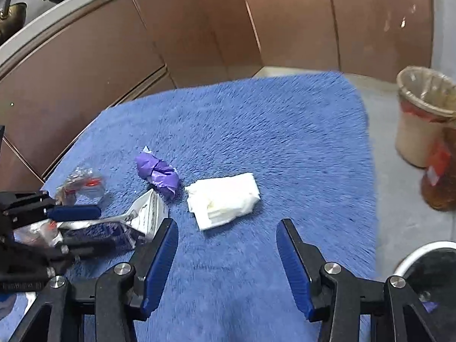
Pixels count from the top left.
What size is the tissue along its longest edge?
=> 7.2 cm
How far does the purple wrapper lie from the point of view of this shot?
=> 24.7 cm
What's the distance to the tissue from the camera position?
=> 20.8 cm
How far apart, point to point, are the tissue at (224, 201) and the purple wrapper at (157, 174)?
=> 8.7 cm
